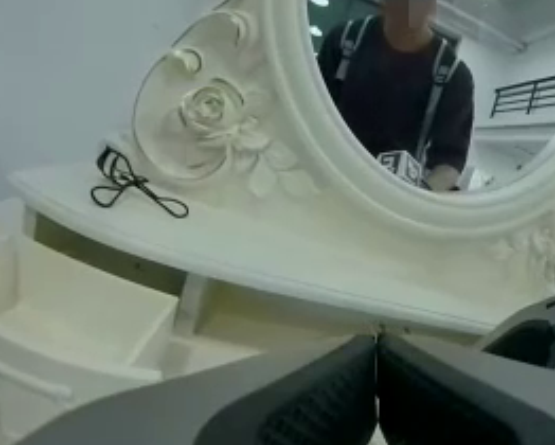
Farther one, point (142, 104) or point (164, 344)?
Between point (142, 104) and point (164, 344), the one lying at greater depth is point (142, 104).
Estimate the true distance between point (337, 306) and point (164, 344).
The direct distance between point (337, 306) and point (164, 344) works out to 13.2 centimetres.
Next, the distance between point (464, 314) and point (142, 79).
Going straight from point (464, 314) to point (142, 79) covers 41.4 centimetres.
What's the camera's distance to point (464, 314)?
The image puts point (464, 314) at a depth of 27.2 centimetres.
